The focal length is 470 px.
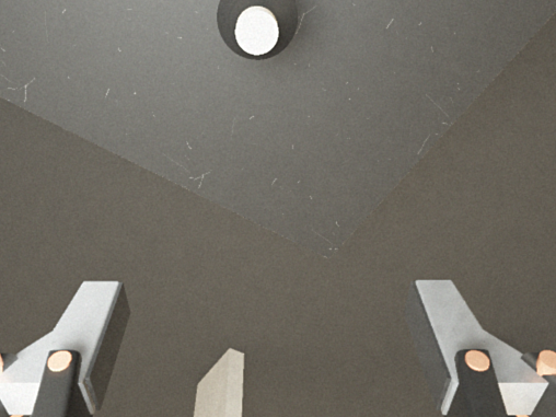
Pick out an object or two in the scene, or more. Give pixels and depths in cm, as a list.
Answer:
- bottle (257, 10): 32.9 cm

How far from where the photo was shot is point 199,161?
0.548 meters

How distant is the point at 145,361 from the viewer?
1.718m

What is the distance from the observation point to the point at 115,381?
178.2cm

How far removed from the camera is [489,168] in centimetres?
128.7

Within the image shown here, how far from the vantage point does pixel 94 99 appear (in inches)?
19.71

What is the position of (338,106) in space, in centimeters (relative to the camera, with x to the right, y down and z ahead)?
(6.6, -11.1, 51.5)

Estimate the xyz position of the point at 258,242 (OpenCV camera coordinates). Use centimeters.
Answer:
(-5.8, 10.3, 141.0)

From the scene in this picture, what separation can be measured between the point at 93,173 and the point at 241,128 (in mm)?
866

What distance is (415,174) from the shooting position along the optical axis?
50.84 inches

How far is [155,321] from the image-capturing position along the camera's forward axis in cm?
159.5

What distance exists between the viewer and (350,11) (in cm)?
46.0
